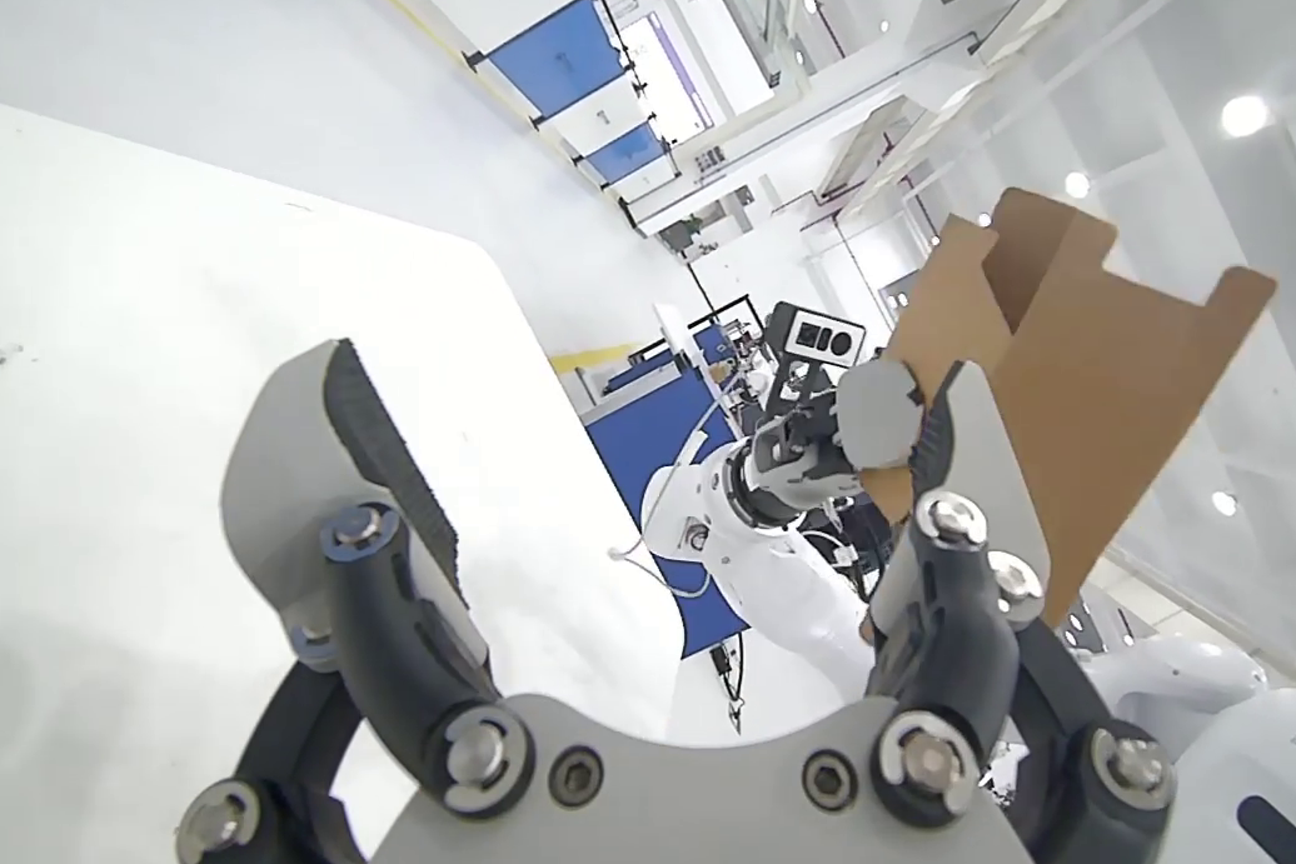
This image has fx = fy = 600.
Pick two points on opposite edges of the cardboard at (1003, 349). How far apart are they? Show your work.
True span ~ 14.2 cm
Endpoints: (909, 290), (1170, 454)
Apparent span = sqrt((1170 - 909)**2 + (454 - 290)**2) = 308 px
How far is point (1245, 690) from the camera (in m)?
0.493
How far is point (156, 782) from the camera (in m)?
0.202
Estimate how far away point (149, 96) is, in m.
1.285
